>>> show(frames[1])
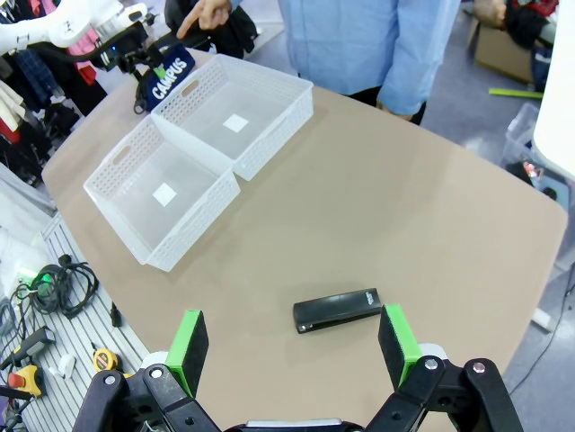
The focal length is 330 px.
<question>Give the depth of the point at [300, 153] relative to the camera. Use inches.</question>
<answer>22.9 inches.</answer>
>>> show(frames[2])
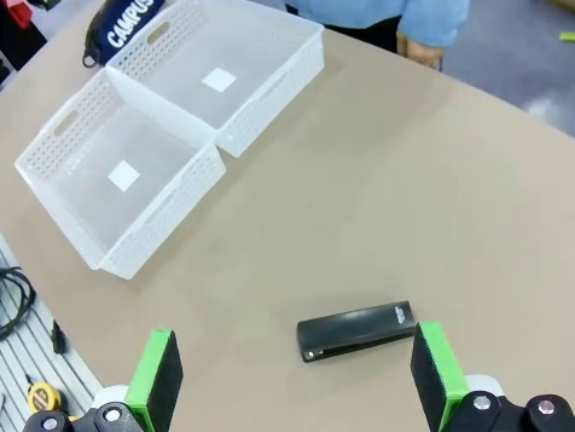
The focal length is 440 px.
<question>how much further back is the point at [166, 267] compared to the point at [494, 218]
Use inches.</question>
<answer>2.9 inches.</answer>
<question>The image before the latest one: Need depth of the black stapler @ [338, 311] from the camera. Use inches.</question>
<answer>15.8 inches.</answer>
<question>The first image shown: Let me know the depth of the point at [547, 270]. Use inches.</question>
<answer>14.9 inches.</answer>
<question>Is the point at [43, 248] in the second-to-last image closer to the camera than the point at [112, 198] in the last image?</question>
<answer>No.</answer>
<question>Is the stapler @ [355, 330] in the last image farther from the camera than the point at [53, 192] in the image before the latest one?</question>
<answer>No.</answer>
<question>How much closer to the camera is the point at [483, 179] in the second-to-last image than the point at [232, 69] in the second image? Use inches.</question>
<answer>7.4 inches.</answer>
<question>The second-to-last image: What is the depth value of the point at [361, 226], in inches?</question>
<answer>19.3 inches.</answer>
